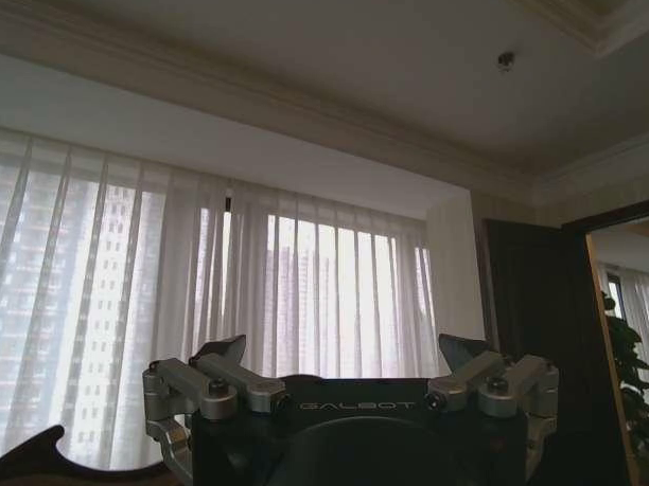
[INFO] camera range to the point at x=225, y=214: 282 centimetres
[INFO] measured distance the point at x=145, y=270 to the point at x=628, y=110: 281 centimetres
[INFO] distance from camera to the point at x=536, y=207: 304 centimetres
[INFO] distance the point at x=296, y=190 to the point at x=225, y=214: 51 centimetres
[INFO] the point at x=316, y=50 → the point at x=227, y=322 length: 165 centimetres
